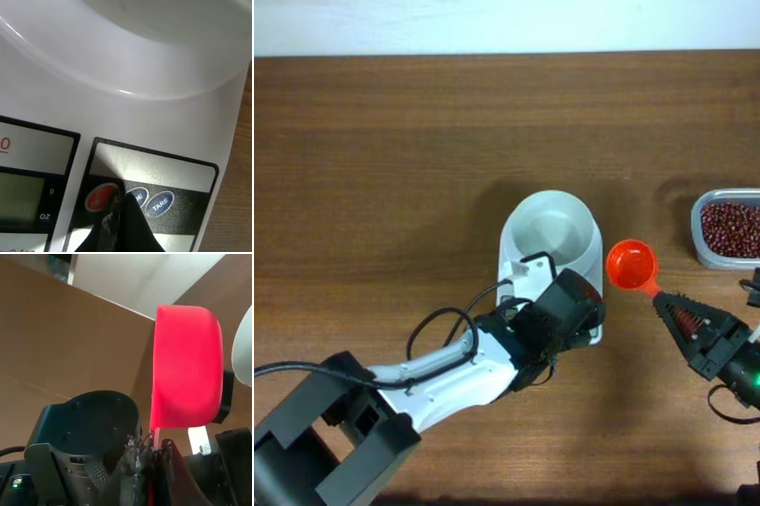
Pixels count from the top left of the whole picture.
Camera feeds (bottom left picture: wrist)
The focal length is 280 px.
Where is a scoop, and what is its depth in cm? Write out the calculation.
Position in the image: (185, 369)
Opposite edges: (185, 427), (190, 306)
Span in the image = √((190 − 185)² + (427 − 306)²) = 121 px
Real span ≈ 4.9 cm
Distance from the camera = focal length × real span ÷ span in the image = 280 × 4.9 ÷ 121 = 11.3 cm
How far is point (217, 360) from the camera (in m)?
0.108
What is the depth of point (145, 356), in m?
1.058
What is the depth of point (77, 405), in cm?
18.5
